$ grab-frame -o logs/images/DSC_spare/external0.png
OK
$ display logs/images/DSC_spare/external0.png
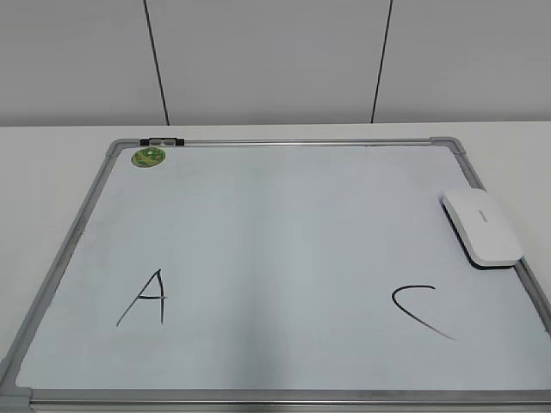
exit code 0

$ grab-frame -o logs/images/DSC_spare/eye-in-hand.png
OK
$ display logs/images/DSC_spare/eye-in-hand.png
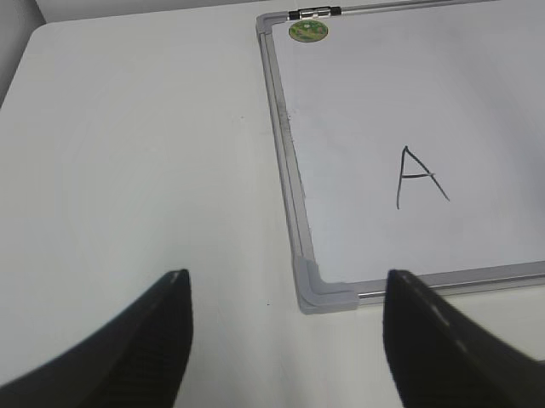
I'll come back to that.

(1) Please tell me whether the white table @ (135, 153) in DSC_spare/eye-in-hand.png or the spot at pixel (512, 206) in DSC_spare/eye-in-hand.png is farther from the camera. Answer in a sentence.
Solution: That would be the white table @ (135, 153) in DSC_spare/eye-in-hand.png.
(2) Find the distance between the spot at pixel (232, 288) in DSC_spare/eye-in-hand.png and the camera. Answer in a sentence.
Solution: I'd estimate 362 millimeters.
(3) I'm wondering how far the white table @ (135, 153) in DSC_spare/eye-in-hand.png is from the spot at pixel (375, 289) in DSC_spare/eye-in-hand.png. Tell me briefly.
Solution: Roughly 293 millimeters in a straight line.
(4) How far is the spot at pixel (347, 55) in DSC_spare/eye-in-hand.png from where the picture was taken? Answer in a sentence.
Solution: Its depth is about 555 millimeters.
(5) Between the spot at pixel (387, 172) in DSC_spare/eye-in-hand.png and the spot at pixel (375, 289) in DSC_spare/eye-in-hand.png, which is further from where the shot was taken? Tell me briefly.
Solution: the spot at pixel (387, 172) in DSC_spare/eye-in-hand.png
